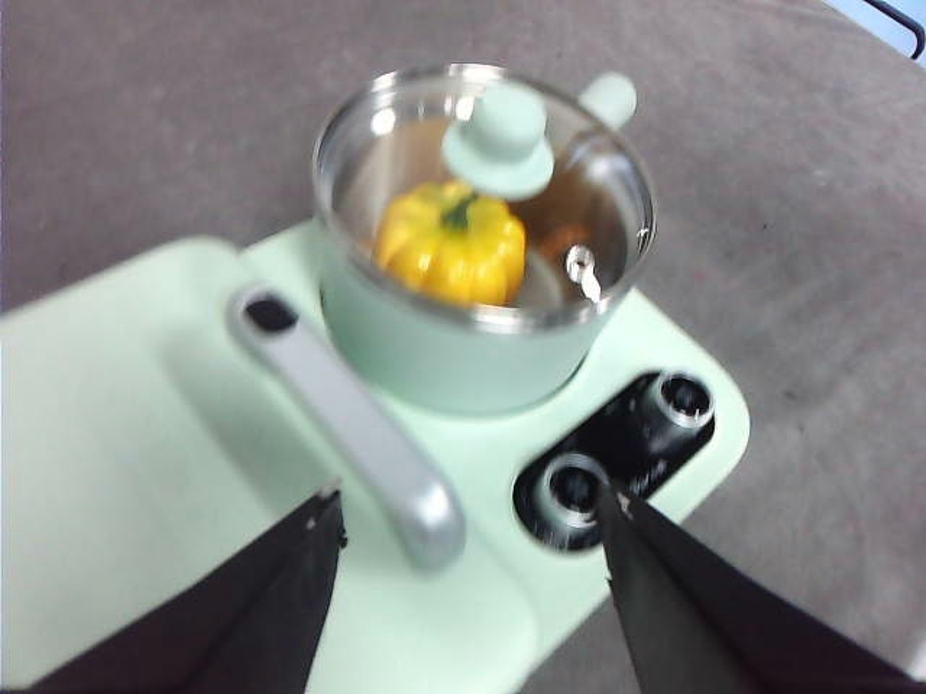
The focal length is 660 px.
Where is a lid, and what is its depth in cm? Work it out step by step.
Pixel: (455, 130)
Opposite edges: (322, 134), (642, 257)
Size in pixels = √((642 - 322)² + (257 - 134)²) = 343 px
True size ≈ 15.5 cm
Depth = focal length · true size / size in pixels = 660 · 15.5 / 343 = 29.8 cm
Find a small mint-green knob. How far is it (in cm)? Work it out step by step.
Pixel: (497, 151)
Opposite edges: (487, 88), (504, 197)
Size in pixels = √((504 - 487)² + (197 - 88)²) = 110 px
True size ≈ 4.7 cm
Depth = focal length · true size / size in pixels = 660 · 4.7 / 110 = 28.2 cm
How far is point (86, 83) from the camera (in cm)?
48.7
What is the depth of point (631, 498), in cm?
10.9
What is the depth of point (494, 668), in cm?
25.0
